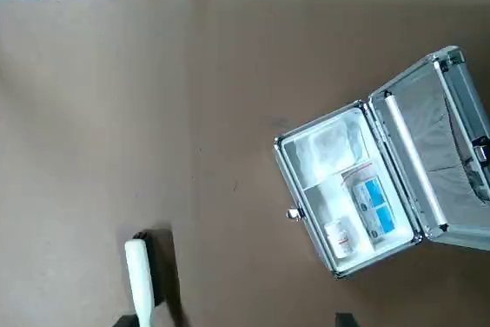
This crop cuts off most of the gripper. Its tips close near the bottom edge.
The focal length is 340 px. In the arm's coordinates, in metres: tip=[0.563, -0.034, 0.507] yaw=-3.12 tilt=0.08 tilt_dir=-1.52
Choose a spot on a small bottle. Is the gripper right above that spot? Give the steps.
Small bottle: at (338, 237)
Where the gripper would land: (256, 218)
Offset right in the picture ≈ 0.136 m
Offset up in the picture ≈ -0.022 m
Picture right, in the arm's axes = (cos(yaw), sin(yaw)) = (cos(-3.12), sin(-3.12)) = (-1.000, -0.022)
Picture up, in the arm's axes = (-sin(yaw), cos(yaw)) = (0.022, -1.000)
Move = offset right × picture right + offset up × picture up = 0.136 × (-1.000, -0.022) + (-0.022) × (0.022, -1.000) = (-0.136, 0.019) m
Target = tip + move = (0.563, -0.034) + (-0.136, 0.019) = (0.427, -0.015) m
Distance to move = √((-0.136)² + 0.019²) = 0.137 m
Lined up (within 0.02 m)? 0.137 ≥ 0.02, so no
